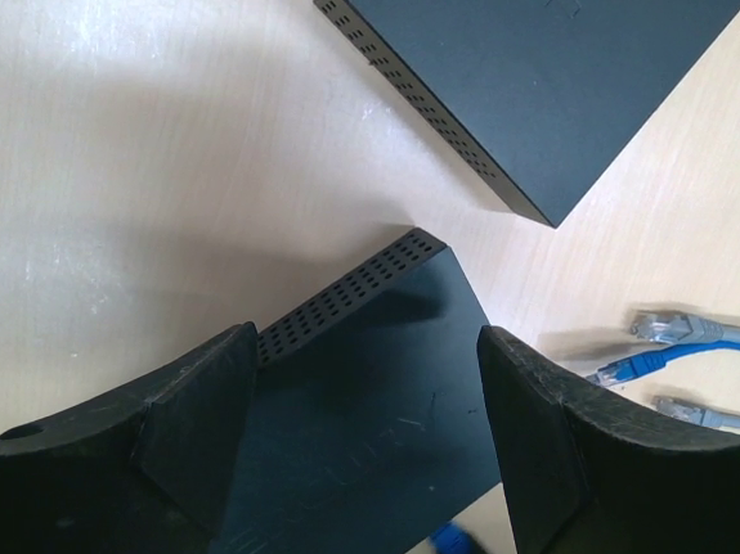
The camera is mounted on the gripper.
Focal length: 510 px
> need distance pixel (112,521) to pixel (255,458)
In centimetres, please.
About 8.4 cm.
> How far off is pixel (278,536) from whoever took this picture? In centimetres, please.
About 16.7 cm.
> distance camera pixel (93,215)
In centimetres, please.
About 14.4 cm.
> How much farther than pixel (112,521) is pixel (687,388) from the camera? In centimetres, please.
About 17.2 cm.
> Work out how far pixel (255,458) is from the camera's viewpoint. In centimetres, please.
About 15.6 cm.
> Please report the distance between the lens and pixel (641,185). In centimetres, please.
About 19.7 cm.
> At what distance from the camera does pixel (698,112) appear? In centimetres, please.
About 19.4 cm.
